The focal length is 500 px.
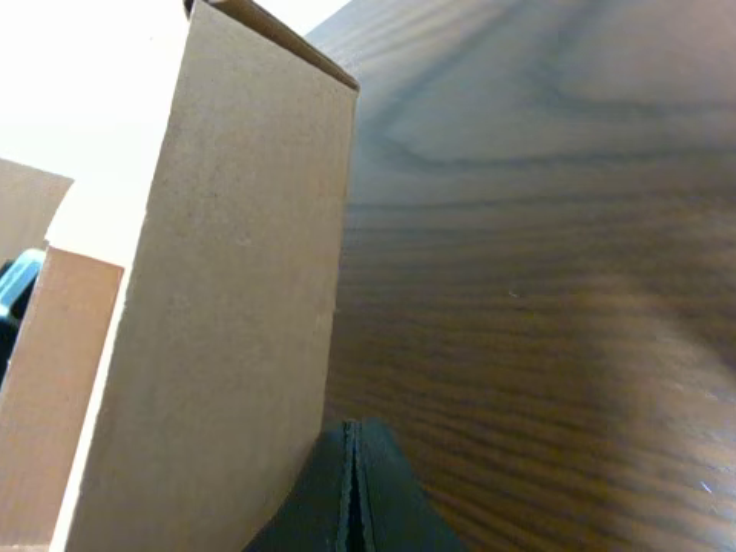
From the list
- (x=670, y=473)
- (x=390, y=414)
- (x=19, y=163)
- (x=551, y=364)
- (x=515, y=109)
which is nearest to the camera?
(x=670, y=473)

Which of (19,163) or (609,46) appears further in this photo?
(19,163)

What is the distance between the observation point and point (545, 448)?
15.4 centimetres

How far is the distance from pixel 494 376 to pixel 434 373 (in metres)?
0.028

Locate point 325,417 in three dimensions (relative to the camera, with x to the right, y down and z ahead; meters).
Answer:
(-0.020, 0.068, 0.240)

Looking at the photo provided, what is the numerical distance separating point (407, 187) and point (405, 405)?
0.313 ft

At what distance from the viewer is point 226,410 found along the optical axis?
78 mm

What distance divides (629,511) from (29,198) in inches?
32.62

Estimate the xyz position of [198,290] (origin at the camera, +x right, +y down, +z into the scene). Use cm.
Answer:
(-2.7, 0.2, 7.8)

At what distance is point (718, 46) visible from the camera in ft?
0.449

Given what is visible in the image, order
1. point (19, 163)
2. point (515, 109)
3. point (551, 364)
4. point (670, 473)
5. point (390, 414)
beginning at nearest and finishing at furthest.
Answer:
1. point (670, 473)
2. point (551, 364)
3. point (515, 109)
4. point (390, 414)
5. point (19, 163)

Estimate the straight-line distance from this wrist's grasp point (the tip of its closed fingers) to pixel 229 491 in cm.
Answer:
2.7

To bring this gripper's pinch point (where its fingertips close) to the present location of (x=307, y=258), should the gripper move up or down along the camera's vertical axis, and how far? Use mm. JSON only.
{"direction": "up", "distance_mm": 38}

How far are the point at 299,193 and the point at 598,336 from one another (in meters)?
0.103

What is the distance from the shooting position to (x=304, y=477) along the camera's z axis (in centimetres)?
6.8

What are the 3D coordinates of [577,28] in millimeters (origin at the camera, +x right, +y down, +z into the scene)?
(72, -86, 172)

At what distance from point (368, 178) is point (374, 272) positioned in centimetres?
5.0

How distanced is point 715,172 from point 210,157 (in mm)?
128

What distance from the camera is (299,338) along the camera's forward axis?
0.089m

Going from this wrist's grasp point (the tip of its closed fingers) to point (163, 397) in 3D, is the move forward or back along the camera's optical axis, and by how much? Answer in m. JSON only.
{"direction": "back", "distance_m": 0.023}

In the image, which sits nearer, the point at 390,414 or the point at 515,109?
the point at 515,109

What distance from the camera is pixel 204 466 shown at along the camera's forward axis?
75 millimetres

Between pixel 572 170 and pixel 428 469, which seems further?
pixel 428 469

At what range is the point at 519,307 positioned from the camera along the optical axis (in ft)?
0.559

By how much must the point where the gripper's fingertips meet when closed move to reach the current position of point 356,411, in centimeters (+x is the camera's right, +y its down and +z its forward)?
(-0.3, 2.7, 12.9)

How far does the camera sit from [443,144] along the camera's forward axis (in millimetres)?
212

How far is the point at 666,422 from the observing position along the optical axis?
0.427 feet
